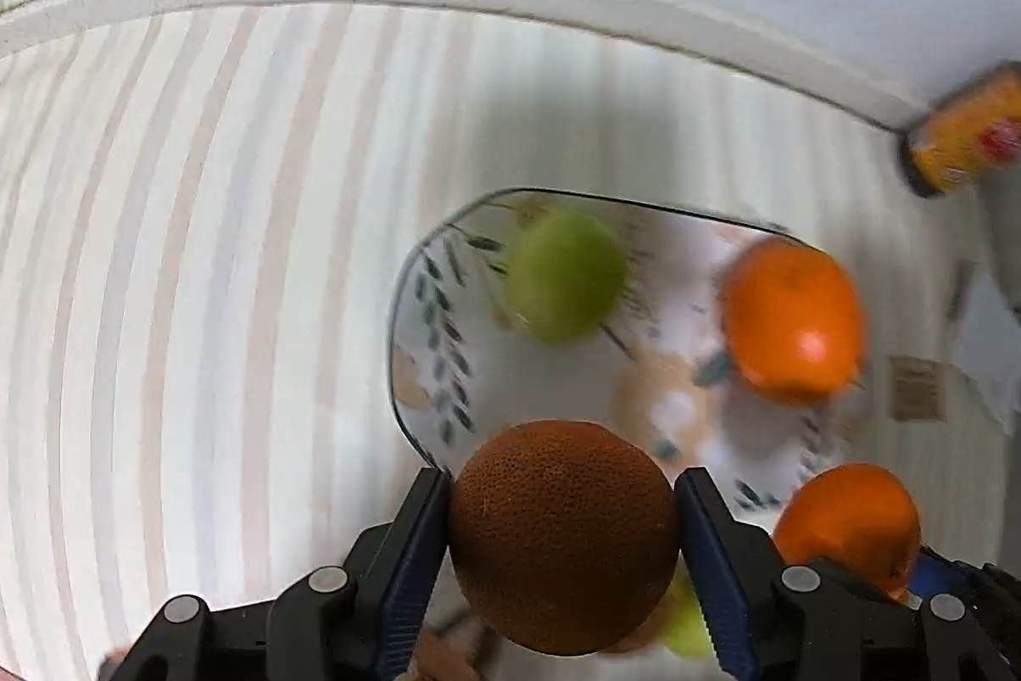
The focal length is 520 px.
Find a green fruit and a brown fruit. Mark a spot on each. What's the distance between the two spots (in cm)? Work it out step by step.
Green fruit: at (567, 269), depth: about 21.1 cm
Brown fruit: at (563, 521), depth: about 9.5 cm
Offset in the image plane: about 6.4 cm
Depth offset = 21.1 - 9.5 = 11.6 cm
Straight-line distance = sqrt(offset in the image plane^2 + depth offset^2) = sqrt(6.4^2 + 11.6^2) = 13.2 cm
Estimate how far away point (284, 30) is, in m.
0.245
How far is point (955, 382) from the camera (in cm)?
35.0
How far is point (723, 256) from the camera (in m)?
0.281
